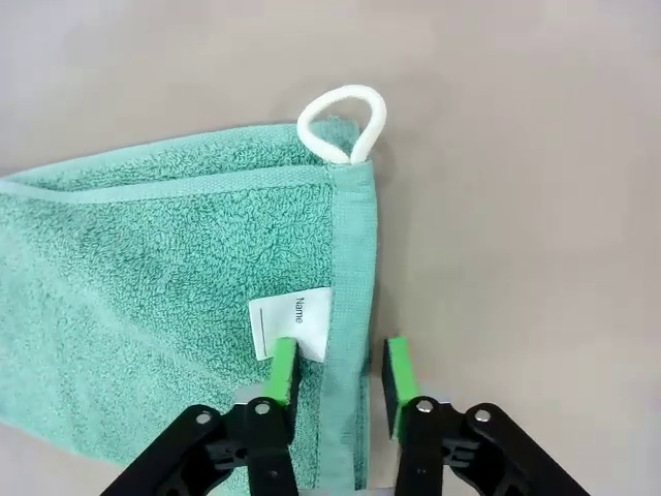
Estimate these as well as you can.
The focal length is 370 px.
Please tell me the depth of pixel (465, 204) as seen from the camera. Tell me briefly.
Close to 142 mm.
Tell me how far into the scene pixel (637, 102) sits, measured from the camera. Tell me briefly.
Roughly 125 mm from the viewpoint.
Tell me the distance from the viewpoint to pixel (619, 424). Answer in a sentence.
It's roughly 157 mm from the lens.
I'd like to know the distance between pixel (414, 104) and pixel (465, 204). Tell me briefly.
Approximately 44 mm.
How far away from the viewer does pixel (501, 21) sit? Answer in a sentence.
That's 125 mm.
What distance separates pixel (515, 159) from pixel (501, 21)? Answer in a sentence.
The distance is about 62 mm.
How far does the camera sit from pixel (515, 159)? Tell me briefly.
Looks like 137 mm.
